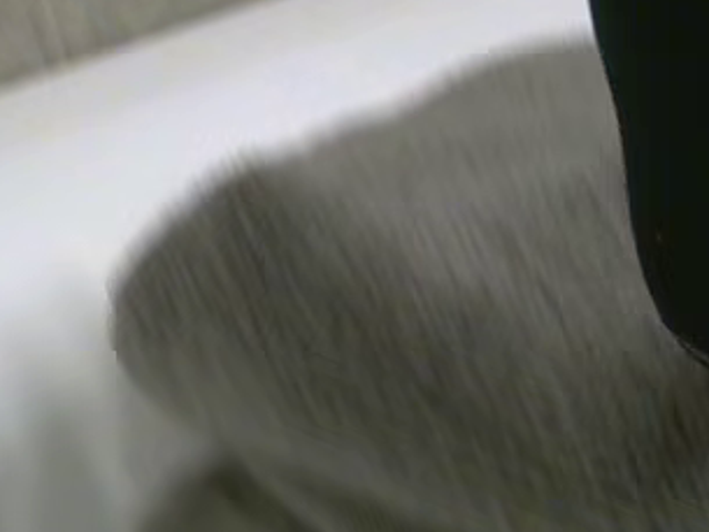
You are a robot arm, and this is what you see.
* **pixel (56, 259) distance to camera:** 42 cm.
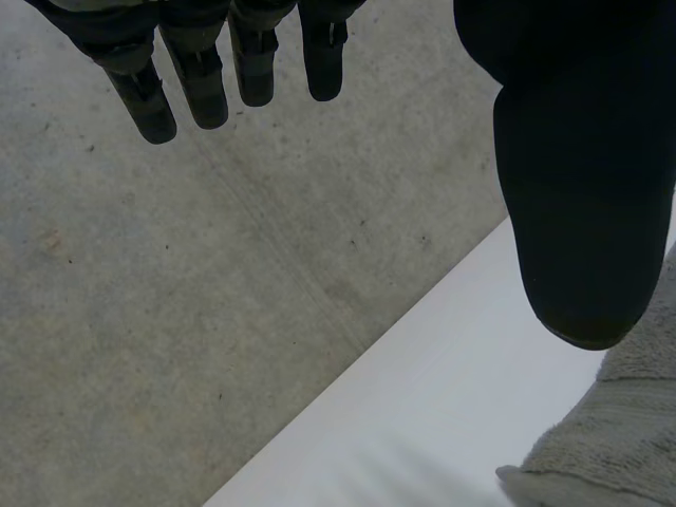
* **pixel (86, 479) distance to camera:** 53 cm.
